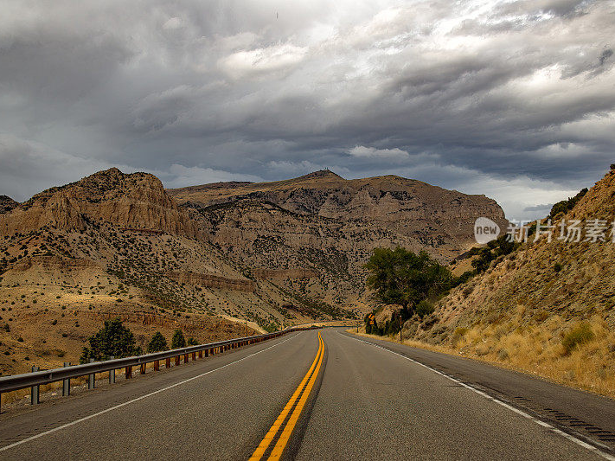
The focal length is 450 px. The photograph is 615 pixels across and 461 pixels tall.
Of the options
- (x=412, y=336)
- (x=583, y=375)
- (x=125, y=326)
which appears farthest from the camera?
(x=125, y=326)

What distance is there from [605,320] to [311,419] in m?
12.6

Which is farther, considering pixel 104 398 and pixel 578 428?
pixel 104 398

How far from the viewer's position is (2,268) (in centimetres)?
7240

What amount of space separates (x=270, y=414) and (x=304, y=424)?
996mm

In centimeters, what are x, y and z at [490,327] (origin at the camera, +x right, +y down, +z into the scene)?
(1003, 530, 2426)

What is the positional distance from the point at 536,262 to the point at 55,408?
86.9ft

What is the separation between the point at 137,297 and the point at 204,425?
65.5 metres

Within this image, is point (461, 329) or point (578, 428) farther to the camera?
point (461, 329)

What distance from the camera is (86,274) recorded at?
241ft

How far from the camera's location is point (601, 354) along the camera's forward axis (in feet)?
42.2

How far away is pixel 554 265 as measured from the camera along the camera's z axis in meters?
24.0

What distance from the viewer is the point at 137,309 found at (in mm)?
61076

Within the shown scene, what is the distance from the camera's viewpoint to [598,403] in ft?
28.2

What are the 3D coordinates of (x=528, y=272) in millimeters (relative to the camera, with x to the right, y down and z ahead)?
(13610, 2555, 27202)

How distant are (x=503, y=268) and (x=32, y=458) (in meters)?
32.4

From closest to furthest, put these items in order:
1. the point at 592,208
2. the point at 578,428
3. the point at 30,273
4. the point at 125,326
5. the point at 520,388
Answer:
the point at 578,428, the point at 520,388, the point at 592,208, the point at 125,326, the point at 30,273

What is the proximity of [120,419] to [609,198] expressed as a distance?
26.7 meters

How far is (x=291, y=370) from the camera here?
49.3 ft

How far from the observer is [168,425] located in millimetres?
7190

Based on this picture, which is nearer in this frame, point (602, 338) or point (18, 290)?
point (602, 338)

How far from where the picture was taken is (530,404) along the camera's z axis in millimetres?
8352

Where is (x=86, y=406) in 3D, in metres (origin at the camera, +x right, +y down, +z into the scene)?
(-4.63, 3.69, 9.53)
